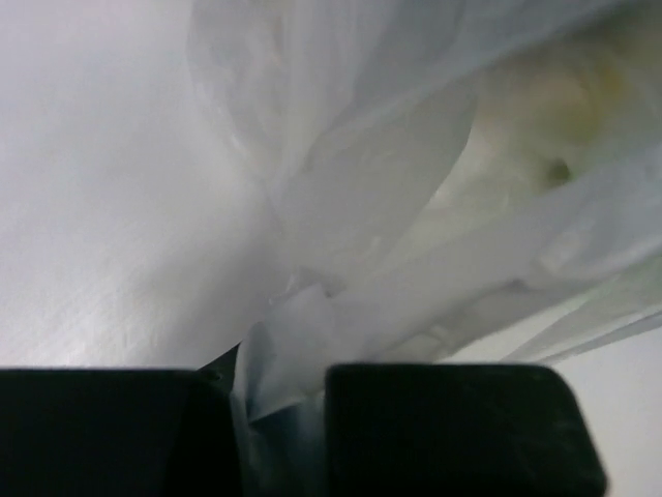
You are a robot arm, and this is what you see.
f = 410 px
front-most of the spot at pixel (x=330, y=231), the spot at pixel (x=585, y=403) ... The spot at pixel (x=330, y=231).
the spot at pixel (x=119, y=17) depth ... 7 inches.
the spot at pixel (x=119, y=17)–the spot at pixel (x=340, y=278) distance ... 6 inches.
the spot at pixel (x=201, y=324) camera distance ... 7 inches.
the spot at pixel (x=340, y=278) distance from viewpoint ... 8 inches.
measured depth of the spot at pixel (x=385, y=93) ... 8 inches.
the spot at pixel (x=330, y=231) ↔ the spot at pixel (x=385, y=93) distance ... 3 inches.
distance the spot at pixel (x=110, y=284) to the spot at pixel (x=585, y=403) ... 11 inches.
